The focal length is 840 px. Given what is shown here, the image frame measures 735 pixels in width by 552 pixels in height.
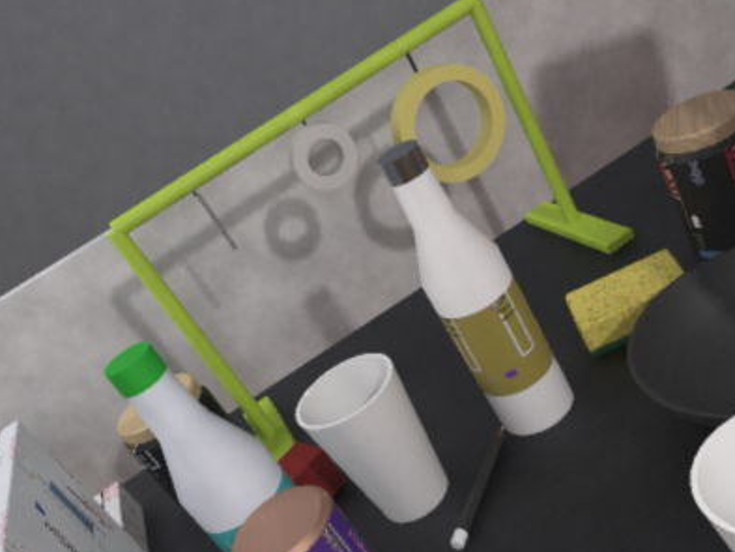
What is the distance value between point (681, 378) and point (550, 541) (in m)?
0.145

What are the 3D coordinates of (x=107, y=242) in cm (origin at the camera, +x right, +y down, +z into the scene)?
(-27.9, -3.5, 94.8)

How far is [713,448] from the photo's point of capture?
406mm

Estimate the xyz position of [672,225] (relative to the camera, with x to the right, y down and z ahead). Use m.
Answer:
(0.282, -0.047, 0.766)

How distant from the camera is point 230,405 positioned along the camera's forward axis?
1.038m

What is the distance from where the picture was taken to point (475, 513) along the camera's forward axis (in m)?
0.580

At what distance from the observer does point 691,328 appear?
0.589m

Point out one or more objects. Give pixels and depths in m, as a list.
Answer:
- pencil (477, 491): 0.587 m
- jar (719, 173): 0.632 m

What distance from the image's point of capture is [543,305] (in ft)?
2.510

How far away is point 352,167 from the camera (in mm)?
742

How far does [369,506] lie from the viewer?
2.135 feet

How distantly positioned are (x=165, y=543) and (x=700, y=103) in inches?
23.29

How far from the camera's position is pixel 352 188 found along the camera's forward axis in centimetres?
100.1
